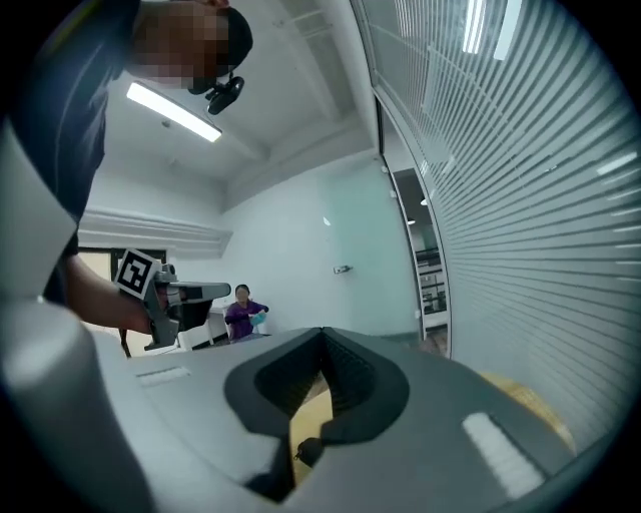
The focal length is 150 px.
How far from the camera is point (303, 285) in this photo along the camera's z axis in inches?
83.73

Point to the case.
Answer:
(307, 452)

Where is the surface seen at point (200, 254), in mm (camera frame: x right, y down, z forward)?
(-2375, 45, 2507)

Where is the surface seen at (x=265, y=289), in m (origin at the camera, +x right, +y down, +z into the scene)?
(-0.930, 0.606, 2.394)

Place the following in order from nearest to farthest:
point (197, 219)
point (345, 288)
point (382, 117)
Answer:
point (382, 117) < point (345, 288) < point (197, 219)

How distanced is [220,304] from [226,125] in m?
2.871

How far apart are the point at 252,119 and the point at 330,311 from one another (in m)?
3.167

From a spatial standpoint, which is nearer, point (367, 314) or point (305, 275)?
point (367, 314)

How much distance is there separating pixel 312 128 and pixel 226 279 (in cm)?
328.9

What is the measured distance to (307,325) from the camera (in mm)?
2110

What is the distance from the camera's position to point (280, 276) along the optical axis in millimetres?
2276

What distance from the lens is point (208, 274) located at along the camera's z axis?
8.553ft

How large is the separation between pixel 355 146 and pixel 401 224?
1307 mm

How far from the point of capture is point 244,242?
8.468ft

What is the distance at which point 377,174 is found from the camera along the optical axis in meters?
1.730

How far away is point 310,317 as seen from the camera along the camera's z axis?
6.857 ft

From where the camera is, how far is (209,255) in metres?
2.675

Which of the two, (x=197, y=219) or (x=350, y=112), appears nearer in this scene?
(x=350, y=112)
